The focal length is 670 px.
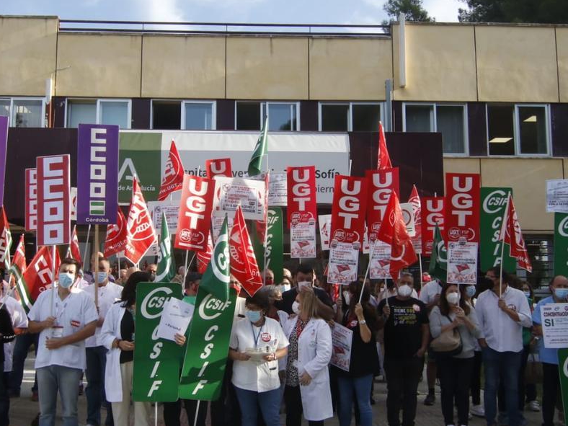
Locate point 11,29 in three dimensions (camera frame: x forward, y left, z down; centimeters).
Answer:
(1873, 774, -520)

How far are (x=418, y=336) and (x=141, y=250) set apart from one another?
4.49 meters

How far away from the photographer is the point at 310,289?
770cm

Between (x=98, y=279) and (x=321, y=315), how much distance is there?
10.9ft

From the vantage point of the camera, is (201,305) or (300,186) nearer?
(201,305)

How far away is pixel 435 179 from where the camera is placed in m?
17.2

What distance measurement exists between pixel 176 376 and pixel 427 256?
28.8 ft

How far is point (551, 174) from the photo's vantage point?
19440 mm

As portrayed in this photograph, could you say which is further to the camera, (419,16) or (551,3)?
(419,16)

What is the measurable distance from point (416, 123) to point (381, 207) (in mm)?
10465

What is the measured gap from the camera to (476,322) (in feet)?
28.0

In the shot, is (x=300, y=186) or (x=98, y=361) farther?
(x=300, y=186)

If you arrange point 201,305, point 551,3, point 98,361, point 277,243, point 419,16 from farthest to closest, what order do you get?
point 419,16, point 551,3, point 277,243, point 98,361, point 201,305

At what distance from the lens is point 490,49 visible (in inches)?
774

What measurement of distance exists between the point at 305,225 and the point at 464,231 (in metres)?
2.53

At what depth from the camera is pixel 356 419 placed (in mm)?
7920

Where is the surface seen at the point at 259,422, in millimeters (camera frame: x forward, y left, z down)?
(7813, 292, 2451)

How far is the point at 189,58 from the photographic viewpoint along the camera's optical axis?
1903cm

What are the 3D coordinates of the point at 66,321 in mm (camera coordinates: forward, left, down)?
(6934, 2282, 1143)

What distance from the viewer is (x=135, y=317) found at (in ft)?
21.9

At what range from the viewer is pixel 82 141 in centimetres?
837

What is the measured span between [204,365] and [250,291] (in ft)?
4.73

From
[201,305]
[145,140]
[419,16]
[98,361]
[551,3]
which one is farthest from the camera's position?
[419,16]
